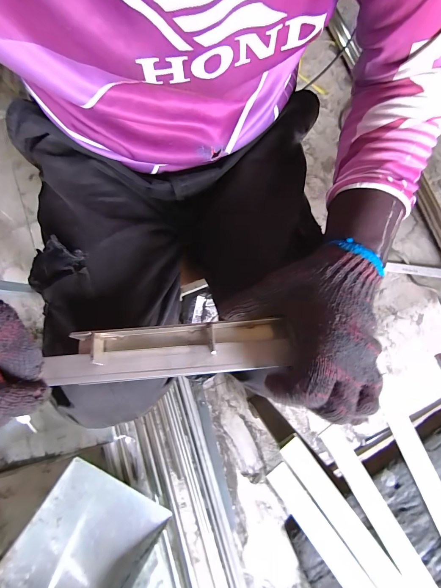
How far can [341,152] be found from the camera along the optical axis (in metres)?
0.294

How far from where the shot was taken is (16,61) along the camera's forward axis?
7.96 inches

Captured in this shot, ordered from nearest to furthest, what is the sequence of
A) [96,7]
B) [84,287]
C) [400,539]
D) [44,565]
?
[96,7] → [84,287] → [400,539] → [44,565]

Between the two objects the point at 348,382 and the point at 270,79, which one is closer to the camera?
the point at 348,382

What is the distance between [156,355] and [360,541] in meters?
0.306

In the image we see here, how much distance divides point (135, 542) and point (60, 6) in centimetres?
81.5

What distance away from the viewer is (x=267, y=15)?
0.632 ft

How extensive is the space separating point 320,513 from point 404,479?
0.352 ft

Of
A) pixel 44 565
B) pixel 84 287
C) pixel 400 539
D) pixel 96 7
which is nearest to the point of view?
pixel 96 7

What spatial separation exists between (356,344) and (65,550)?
77.5 centimetres

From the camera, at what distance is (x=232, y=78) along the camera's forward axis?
0.230 meters

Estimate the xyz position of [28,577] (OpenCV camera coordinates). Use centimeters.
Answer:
(-39.8, 59.0, 56.1)

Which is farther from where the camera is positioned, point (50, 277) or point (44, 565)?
point (44, 565)

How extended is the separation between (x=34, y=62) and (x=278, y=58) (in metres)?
0.192

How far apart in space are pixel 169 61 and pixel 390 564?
1.715ft

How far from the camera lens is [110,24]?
0.179 meters

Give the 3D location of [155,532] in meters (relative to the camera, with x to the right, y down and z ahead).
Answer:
(-0.141, 0.518, 0.585)

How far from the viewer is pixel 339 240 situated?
235mm

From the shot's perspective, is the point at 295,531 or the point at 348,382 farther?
the point at 295,531

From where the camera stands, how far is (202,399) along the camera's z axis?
0.692 meters

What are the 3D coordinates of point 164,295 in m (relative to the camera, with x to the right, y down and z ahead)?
(-0.064, 0.002, 0.310)

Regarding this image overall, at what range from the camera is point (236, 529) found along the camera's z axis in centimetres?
63.9

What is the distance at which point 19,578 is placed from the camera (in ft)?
1.830
